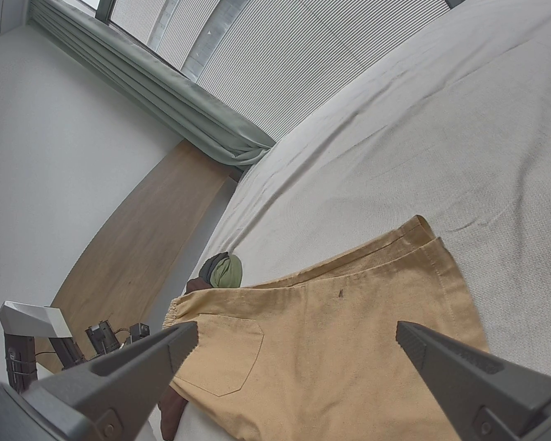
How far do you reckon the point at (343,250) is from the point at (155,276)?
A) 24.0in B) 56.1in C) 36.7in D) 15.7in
C)

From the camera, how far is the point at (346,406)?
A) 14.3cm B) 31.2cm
A)

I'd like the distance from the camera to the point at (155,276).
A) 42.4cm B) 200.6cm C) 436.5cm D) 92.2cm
D)

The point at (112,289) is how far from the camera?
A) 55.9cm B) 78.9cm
B)

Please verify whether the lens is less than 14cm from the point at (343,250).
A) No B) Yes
A)

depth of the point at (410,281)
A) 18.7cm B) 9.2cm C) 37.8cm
A)

